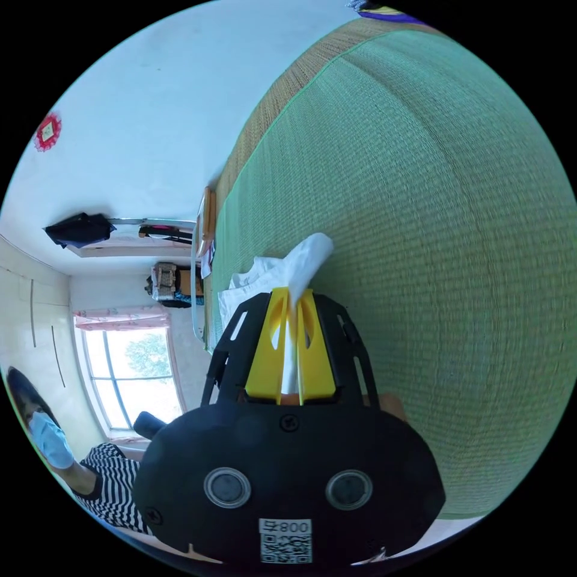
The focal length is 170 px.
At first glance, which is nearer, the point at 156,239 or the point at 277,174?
the point at 277,174

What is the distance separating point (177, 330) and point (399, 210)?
4089mm

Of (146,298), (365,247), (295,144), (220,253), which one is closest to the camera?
(365,247)

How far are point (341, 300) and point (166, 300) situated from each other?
11.292 feet

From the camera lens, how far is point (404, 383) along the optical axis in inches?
6.41

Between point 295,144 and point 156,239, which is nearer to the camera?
point 295,144

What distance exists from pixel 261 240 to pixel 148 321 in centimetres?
381.4

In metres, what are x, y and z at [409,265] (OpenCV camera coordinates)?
(0.134, -0.031, 0.164)

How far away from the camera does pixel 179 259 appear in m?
2.502

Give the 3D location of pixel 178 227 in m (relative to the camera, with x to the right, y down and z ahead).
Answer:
(-1.191, -0.684, 1.456)

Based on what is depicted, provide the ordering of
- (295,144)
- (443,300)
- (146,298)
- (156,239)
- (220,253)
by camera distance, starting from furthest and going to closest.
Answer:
1. (146,298)
2. (156,239)
3. (220,253)
4. (295,144)
5. (443,300)

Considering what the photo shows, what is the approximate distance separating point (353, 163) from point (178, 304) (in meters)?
3.755

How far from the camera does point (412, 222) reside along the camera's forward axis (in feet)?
0.513

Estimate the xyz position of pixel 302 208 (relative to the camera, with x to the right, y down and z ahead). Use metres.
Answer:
(0.021, -0.169, 0.315)

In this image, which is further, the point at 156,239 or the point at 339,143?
the point at 156,239

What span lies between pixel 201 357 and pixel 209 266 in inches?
125.59

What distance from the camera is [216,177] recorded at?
1.006 m

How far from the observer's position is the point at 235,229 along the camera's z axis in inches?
26.81

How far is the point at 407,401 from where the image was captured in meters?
0.155

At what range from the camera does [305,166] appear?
0.299 meters

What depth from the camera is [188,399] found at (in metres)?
3.134

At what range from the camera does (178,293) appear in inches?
105.92

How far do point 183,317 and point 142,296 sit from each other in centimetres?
100.5
